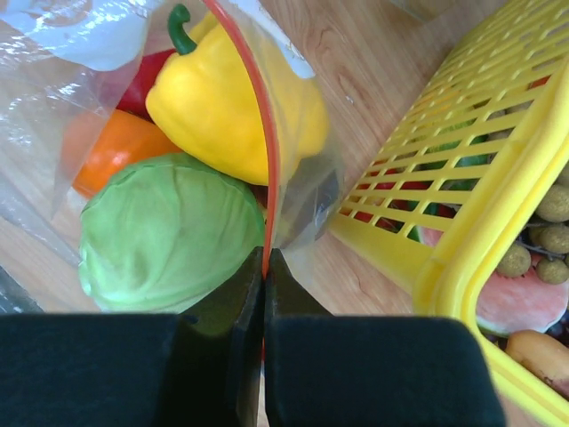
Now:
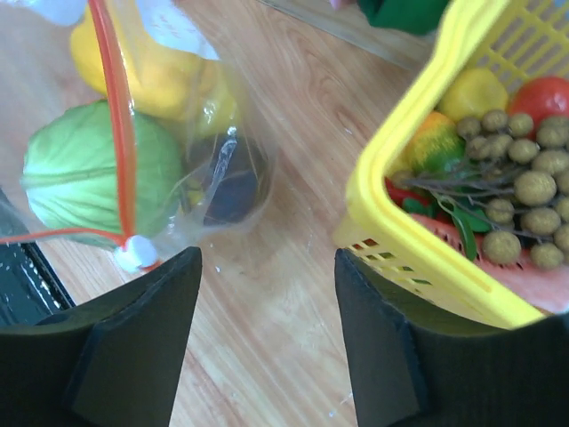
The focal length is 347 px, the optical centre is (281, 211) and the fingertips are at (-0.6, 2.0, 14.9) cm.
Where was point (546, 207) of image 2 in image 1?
[564, 226]
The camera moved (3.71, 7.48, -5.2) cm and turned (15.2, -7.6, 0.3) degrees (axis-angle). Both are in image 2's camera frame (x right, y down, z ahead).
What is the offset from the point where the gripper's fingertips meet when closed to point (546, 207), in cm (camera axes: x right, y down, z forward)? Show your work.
Match in image 1: (564, 226)
Lens distortion: small
Corrected for the turn = (564, 226) rotated by (-15.2, 7.6, -0.3) degrees = (669, 329)
Disparity in x = 669 - 546 = 123 px
Pixels from centre = 669 - 281 = 388 px
Depth = (focal length · move right - pixels from centre · move ahead) / disparity = (347 · 3.71 - 388 · (-5.2)) / 123 = (1287.37 - (-2017.6)) / 123 = 3304.97 / 123 = 26.9 cm
Right of the camera ≈ 20.8 cm
Down from the camera ≈ -0.3 cm
From the fingertips = (right, down, depth) - fingertips = (20.8, -0.3, 26.9) - (-0.6, 2.0, 14.9) = (21.4, -2.3, 12.0) cm
Would closing now pinch that exact spot? no
